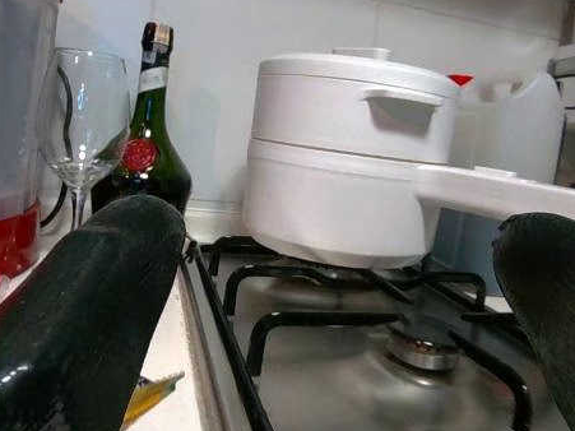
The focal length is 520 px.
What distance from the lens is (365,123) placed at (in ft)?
1.358

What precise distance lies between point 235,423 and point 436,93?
302 mm

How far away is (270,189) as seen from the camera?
452 millimetres

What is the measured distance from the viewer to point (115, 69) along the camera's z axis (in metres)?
0.474

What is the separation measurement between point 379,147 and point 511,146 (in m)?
0.206

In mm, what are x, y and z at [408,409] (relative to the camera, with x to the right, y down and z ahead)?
(65, 104, 282)

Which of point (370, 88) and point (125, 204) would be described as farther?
point (370, 88)

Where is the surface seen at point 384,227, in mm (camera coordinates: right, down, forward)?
(81, 10, 431)

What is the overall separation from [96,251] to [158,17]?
591 millimetres

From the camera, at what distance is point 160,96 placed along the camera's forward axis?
20.80 inches

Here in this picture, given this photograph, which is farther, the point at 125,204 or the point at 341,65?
the point at 341,65

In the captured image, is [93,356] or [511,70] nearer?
[93,356]

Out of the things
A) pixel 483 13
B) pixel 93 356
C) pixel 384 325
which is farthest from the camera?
pixel 483 13

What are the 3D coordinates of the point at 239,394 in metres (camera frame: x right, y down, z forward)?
(-0.026, 0.095, 0.285)

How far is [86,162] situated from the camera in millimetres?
474

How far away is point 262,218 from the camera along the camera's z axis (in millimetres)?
461

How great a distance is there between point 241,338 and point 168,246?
27.8 centimetres

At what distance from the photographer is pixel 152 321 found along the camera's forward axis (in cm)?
8.8

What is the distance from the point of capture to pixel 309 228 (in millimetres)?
431

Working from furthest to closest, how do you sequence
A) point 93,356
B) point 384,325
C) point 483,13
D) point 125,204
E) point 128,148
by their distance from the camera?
point 483,13
point 128,148
point 384,325
point 125,204
point 93,356

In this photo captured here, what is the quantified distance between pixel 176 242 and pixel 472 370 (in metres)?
0.293

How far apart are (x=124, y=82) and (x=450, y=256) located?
0.391m

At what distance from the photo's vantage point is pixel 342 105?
0.414 meters
